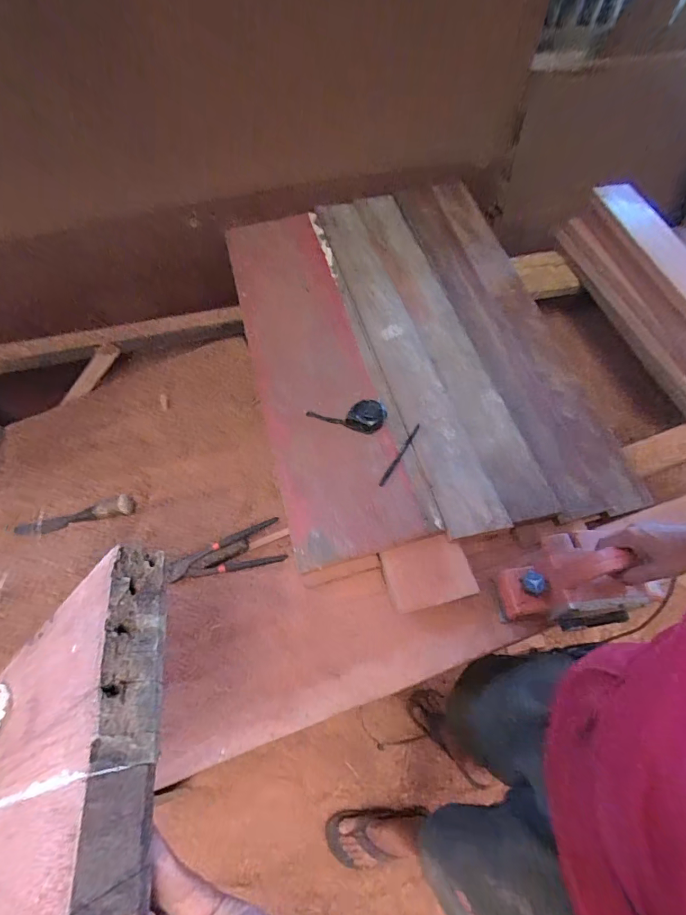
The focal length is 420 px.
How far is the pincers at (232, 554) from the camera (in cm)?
75.6
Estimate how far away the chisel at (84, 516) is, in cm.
84.3
